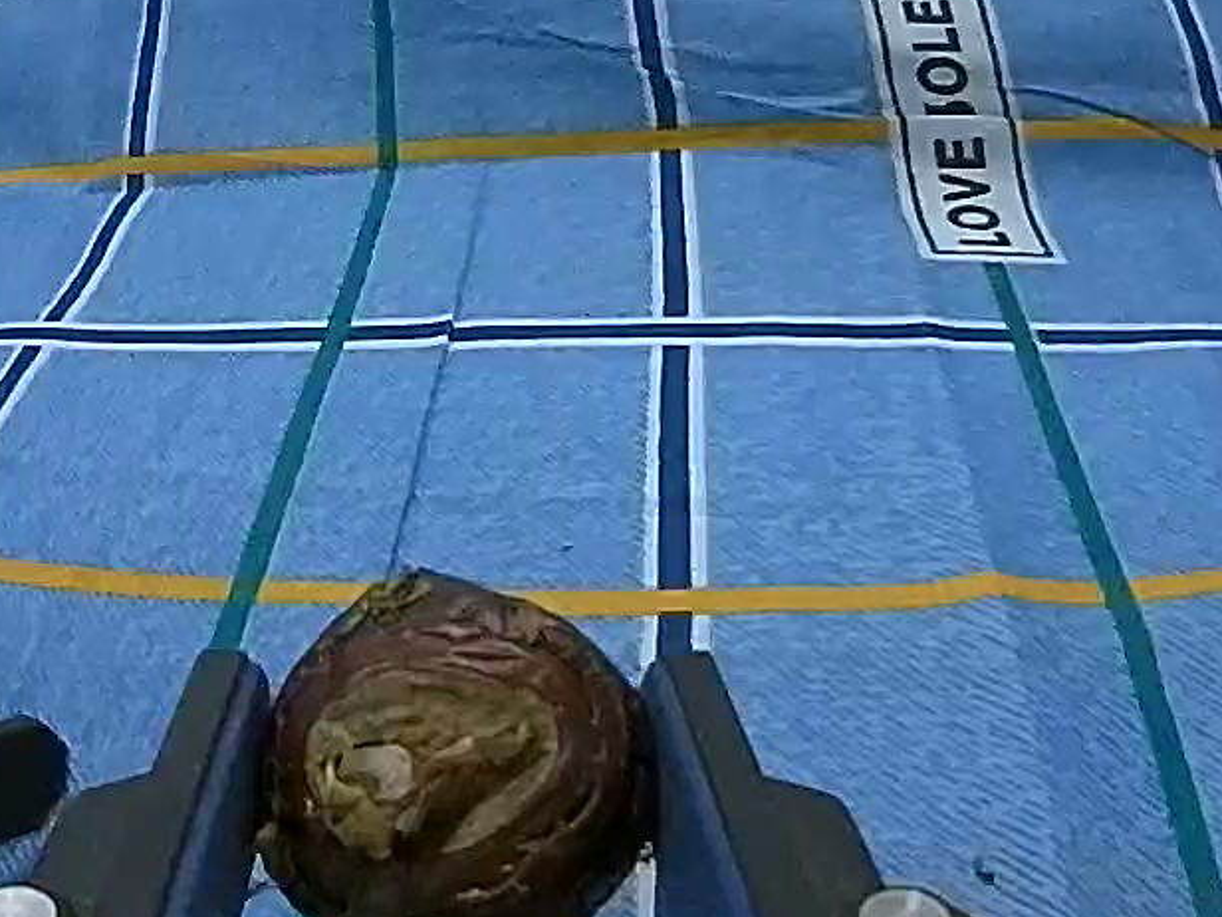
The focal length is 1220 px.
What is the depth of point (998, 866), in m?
0.14
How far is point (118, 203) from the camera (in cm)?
34.2
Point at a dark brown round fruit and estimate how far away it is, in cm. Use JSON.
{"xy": [457, 763], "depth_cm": 10.0}
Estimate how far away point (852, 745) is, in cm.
16.6
